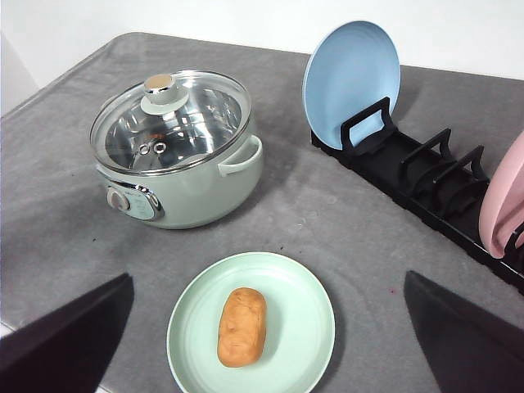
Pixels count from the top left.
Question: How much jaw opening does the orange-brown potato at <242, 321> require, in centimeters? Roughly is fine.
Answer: 5 centimeters.

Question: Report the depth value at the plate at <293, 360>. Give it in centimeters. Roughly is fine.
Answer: 43 centimeters.

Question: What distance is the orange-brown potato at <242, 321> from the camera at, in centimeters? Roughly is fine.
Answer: 42 centimeters.

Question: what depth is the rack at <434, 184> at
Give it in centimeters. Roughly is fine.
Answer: 49 centimeters.

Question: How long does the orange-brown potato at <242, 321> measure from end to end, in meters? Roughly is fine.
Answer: 0.09 meters.

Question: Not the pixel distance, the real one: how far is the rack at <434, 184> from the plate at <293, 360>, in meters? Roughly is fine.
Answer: 0.29 meters.

